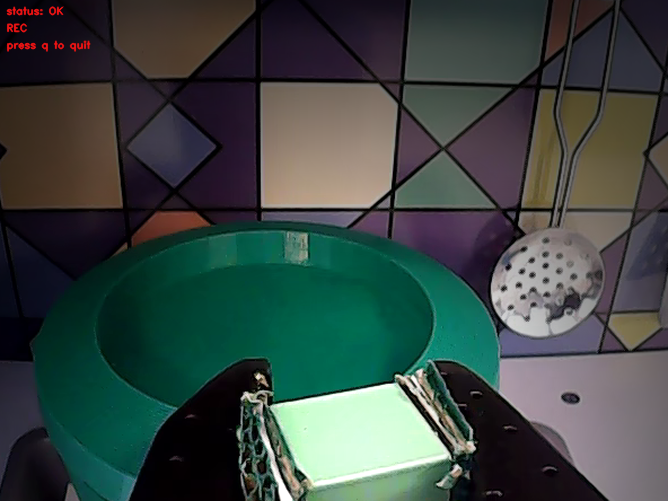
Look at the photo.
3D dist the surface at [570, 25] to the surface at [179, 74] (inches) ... 7
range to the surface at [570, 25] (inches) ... 13
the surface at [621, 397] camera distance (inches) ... 16
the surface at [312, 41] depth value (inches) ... 13
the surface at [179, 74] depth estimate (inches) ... 14
